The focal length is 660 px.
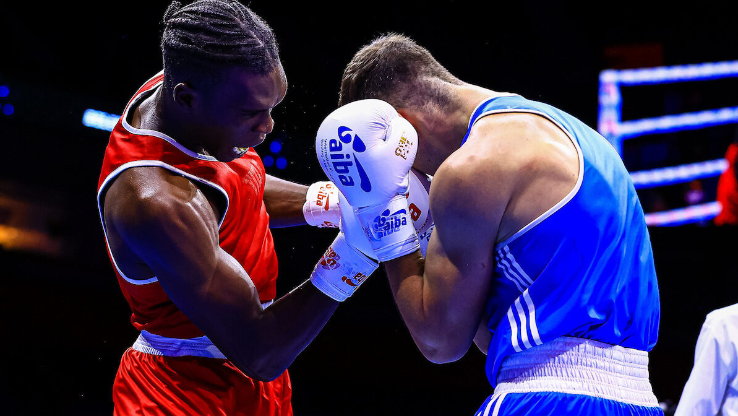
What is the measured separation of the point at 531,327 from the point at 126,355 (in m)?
1.31

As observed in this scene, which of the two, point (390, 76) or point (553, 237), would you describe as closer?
point (553, 237)

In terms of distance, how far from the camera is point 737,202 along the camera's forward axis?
18.1 feet

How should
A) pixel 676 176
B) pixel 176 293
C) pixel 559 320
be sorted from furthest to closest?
pixel 676 176 → pixel 176 293 → pixel 559 320

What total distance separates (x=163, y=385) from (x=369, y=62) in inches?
44.6

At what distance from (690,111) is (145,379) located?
5276 millimetres

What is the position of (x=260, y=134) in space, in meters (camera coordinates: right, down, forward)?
(-0.33, -0.22, 2.02)

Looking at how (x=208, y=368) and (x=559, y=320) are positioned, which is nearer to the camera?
(x=559, y=320)

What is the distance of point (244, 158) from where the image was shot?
2.25m

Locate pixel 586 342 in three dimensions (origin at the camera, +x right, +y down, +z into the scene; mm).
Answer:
(507, 312, 1543)

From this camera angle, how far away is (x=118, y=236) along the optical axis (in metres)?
1.86

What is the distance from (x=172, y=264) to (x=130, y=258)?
19 cm

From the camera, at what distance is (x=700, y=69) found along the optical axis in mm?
5742

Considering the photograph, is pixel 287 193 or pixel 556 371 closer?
pixel 556 371

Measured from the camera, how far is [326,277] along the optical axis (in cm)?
193

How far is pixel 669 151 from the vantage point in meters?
5.69

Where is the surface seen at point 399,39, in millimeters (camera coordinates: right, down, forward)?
(96, -525, 2062)

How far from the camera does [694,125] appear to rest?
5.72 meters

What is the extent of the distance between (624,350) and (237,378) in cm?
112

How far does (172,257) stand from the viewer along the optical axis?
1.78 m

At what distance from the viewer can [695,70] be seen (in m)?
5.74

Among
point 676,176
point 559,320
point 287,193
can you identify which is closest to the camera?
point 559,320

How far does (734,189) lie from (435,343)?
4.89 metres
